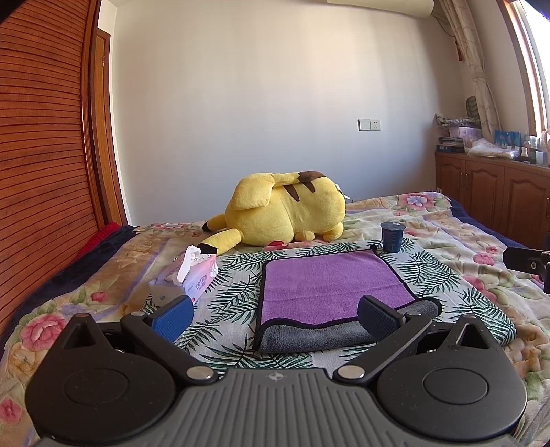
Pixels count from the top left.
- What would a ruler say the dark cup is, lengthwise?
[1] 45 mm
[2] 14 mm
[3] 79 mm
[4] 25 mm
- 3
- Along the viewing direction, how far away is the tissue box?
[1] 149 mm
[2] 463 mm
[3] 816 mm
[4] 263 mm
- 2
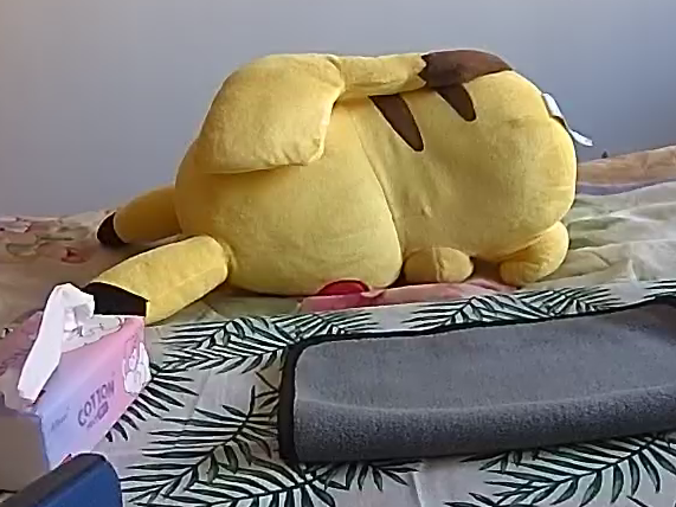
- What would a ruler say the yellow plush toy is, lengthwise?
[1] 377 mm
[2] 108 mm
[3] 57 mm
[4] 201 mm
- 1
- Along the viewing direction, how far away is the tissue box?
[1] 456 mm
[2] 119 mm
[3] 186 mm
[4] 291 mm
- 1
